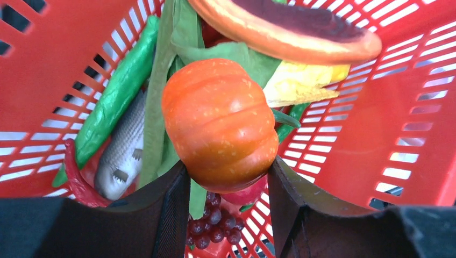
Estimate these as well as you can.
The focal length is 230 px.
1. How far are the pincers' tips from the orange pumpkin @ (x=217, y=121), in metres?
Distance is 0.049 m.
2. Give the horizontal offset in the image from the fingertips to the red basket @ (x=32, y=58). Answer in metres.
Approximately 0.144 m left.
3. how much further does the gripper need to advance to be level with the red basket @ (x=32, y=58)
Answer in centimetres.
Around 6.4 cm forward.
